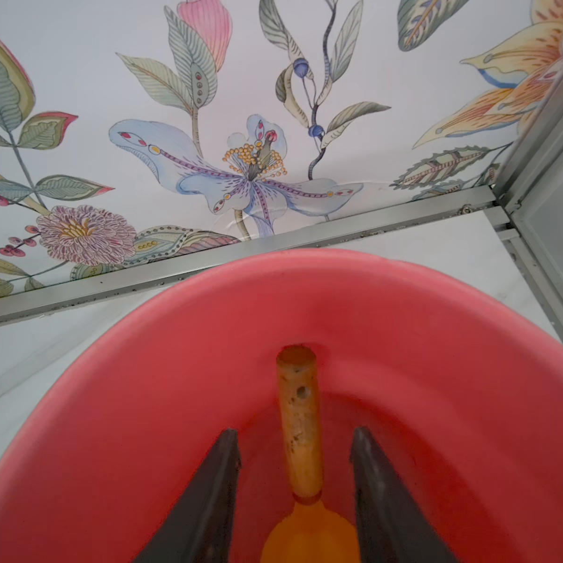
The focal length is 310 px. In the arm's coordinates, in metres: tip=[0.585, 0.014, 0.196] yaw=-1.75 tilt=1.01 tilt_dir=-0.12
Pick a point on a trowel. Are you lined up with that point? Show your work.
Trowel: at (299, 419)
Spot straight below the gripper: (306, 460)
Error right in the picture ~ -0.003 m
Error up in the picture ~ 0.017 m
Picture right, in the arm's axes = (cos(yaw), sin(yaw)) = (cos(-1.75), sin(-1.75)) = (-0.178, -0.984)
Picture up, in the arm's axes = (-sin(yaw), cos(yaw)) = (0.984, -0.178)
Move = error right * picture right + error up * picture up = -0.003 * (-0.178, -0.984) + 0.017 * (0.984, -0.178) = (0.017, 0.000) m
New position = tip + move = (0.585, 0.014) + (0.017, 0.000) = (0.602, 0.014) m
Length of the move = sqrt(0.017**2 + 0.000**2) = 0.017 m
Lined up (within 0.02 m)? 0.017 < 0.02, so yes
